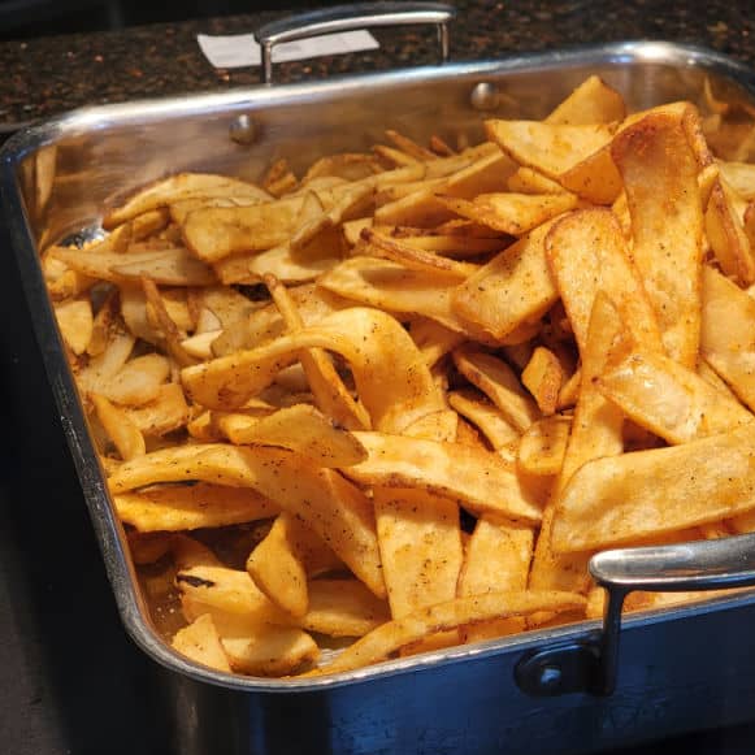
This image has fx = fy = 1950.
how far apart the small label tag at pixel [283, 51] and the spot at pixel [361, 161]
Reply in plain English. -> As the crow flies, the small label tag at pixel [283, 51] to the spot at pixel [361, 161] is 18.3 cm.
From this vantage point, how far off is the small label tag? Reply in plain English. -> The distance between the lens and the small label tag is 106.6 cm.
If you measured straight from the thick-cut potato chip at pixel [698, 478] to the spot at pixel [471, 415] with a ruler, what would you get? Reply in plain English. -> In the real scene, the thick-cut potato chip at pixel [698, 478] and the spot at pixel [471, 415] are separated by 11.8 cm, point to point.
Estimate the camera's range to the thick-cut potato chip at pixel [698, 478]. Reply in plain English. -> The scene depth at the thick-cut potato chip at pixel [698, 478] is 61.6 cm.
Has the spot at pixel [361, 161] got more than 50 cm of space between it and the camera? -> yes
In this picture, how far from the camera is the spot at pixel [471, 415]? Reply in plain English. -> The distance from the camera to the spot at pixel [471, 415] comes out to 70.6 cm.
